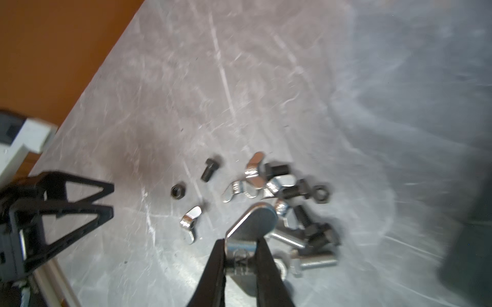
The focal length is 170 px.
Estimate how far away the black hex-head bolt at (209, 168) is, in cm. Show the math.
Real size ≈ 3.6 cm
Edge pixels: (201, 180), (214, 161)
Size in the image = sqrt((214 - 201)^2 + (180 - 161)^2) = 23 px
Depth = focal length * real size / size in the image = 170 * 3.6 / 23 = 26.6 cm
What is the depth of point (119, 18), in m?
0.521
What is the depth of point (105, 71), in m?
0.492
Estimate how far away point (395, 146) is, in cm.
21.5
